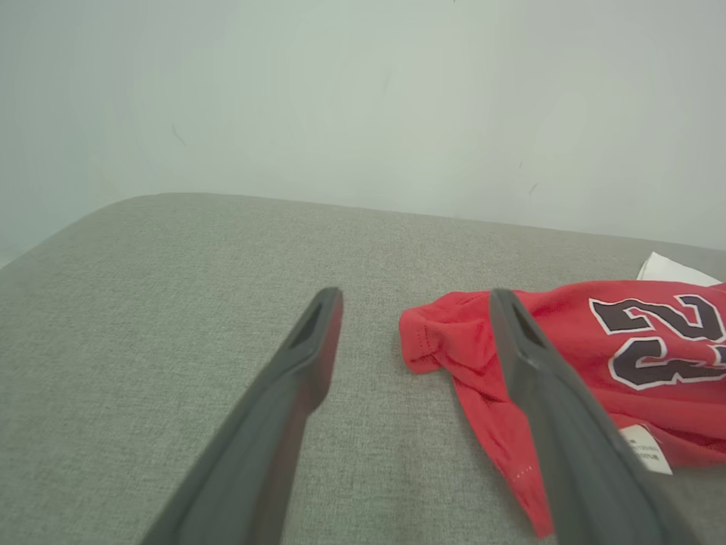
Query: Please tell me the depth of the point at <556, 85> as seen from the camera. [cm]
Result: 51.7 centimetres
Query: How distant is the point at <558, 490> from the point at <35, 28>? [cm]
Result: 79.8 centimetres
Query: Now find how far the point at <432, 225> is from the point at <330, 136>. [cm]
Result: 27.0 centimetres
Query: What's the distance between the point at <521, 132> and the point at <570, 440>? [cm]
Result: 59.4 centimetres
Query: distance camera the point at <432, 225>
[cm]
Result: 40.7 centimetres
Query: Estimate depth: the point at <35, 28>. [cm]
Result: 54.5 centimetres
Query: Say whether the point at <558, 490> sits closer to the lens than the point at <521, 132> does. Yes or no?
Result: yes
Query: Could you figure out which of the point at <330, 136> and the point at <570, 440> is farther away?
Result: the point at <330, 136>
